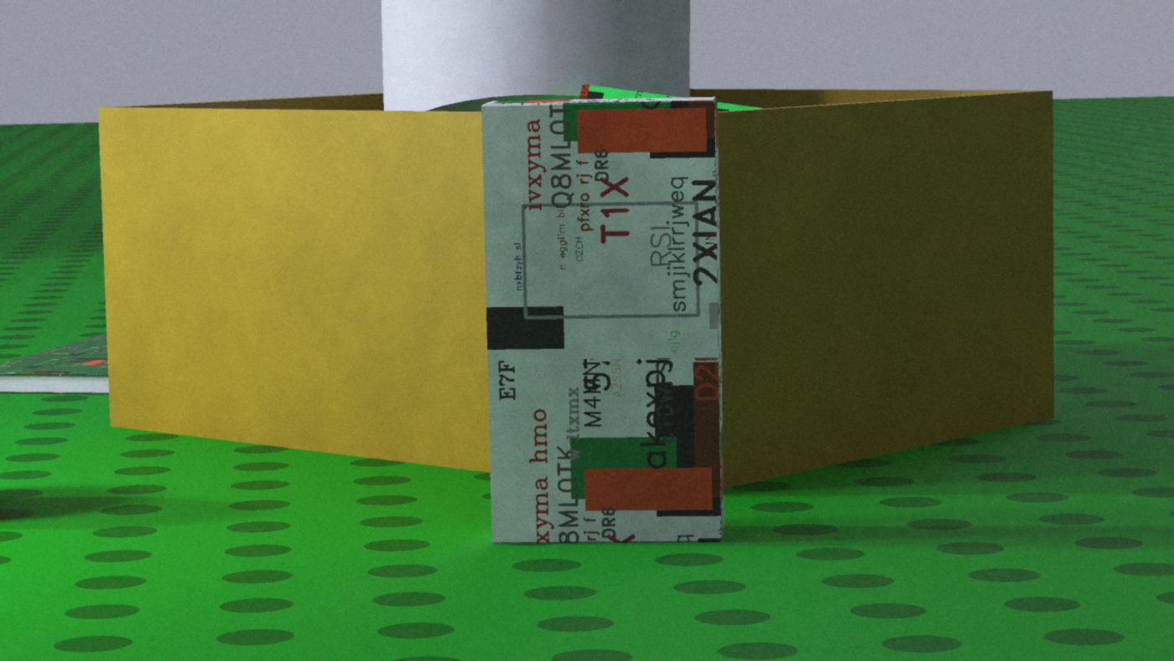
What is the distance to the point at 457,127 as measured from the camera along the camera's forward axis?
4.619 ft

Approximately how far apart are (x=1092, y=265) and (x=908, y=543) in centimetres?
124.7

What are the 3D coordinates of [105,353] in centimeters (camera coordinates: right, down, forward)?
(-29.6, 1.4, 183.6)

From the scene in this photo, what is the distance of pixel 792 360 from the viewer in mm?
1388

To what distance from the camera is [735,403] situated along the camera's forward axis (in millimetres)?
1358

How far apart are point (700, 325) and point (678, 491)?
69mm

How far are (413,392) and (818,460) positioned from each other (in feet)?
0.652

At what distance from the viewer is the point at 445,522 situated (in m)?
1.282

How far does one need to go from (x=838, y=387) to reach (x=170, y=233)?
1.213ft

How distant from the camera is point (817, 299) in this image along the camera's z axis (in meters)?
1.400

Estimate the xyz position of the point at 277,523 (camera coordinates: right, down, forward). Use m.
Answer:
(-0.133, 0.083, 1.289)

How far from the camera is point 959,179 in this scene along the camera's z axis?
4.860 feet

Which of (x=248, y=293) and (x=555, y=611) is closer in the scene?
(x=555, y=611)

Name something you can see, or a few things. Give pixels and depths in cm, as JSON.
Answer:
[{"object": "box", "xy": [604, 320], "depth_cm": 121.4}]

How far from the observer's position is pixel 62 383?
1.739 metres

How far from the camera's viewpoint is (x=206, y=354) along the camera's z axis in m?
1.542

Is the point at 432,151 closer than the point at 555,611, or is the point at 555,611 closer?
the point at 555,611

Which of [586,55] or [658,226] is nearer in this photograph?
[658,226]
